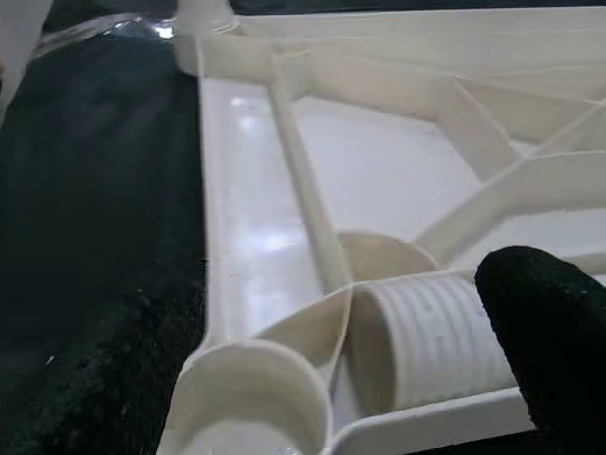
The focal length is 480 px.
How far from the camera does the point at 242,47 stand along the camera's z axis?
1.098ft

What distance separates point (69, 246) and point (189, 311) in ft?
0.585

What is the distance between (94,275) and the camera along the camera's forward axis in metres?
0.230

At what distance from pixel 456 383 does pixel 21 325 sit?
0.181 meters

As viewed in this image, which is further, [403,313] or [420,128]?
[420,128]

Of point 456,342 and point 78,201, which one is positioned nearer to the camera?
point 456,342

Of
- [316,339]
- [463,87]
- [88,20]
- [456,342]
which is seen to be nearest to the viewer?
[456,342]

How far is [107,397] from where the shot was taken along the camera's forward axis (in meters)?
0.063

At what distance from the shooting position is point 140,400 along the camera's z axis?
0.235 feet

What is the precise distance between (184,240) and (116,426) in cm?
18.5

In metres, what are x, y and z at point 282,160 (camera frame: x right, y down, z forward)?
(-0.012, -0.040, 0.291)

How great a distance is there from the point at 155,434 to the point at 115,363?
0.066 feet

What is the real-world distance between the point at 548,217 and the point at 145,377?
23.4cm

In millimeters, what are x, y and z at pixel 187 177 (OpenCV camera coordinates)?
(-68, -29, 287)

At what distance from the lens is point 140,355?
2.83 inches

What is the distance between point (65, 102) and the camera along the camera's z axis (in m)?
0.359

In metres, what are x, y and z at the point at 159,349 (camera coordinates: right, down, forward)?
(-0.024, 0.020, 0.079)

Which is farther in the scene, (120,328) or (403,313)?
(403,313)

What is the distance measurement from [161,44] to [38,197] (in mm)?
221

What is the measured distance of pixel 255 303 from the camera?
20.6 cm

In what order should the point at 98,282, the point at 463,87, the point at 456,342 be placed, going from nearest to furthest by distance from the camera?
1. the point at 456,342
2. the point at 98,282
3. the point at 463,87

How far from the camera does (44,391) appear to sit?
6.0 centimetres

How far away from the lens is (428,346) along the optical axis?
0.486 ft
